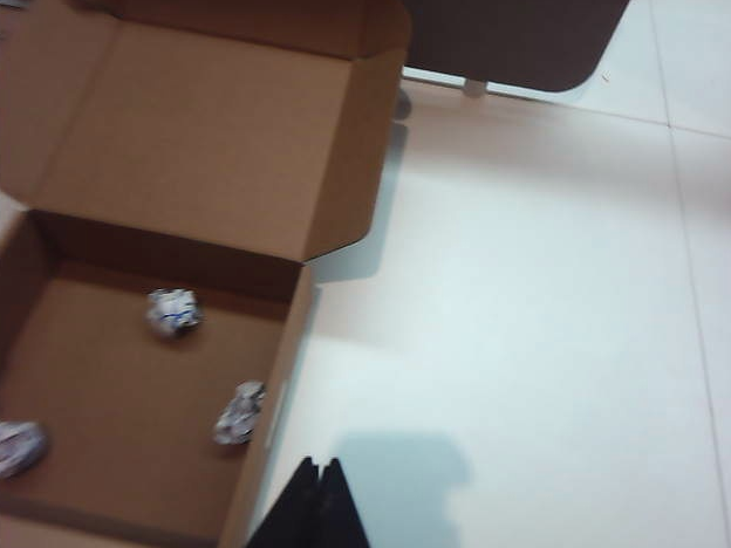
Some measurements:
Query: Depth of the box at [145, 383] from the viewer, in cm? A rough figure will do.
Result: approx. 38 centimetres
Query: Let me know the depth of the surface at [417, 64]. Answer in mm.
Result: approx. 523 millimetres
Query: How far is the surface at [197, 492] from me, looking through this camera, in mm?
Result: approx. 348 millimetres
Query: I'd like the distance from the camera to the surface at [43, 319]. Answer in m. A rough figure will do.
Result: approx. 0.40 metres
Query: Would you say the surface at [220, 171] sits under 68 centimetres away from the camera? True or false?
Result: true
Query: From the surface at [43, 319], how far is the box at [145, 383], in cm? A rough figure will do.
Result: approx. 10 centimetres
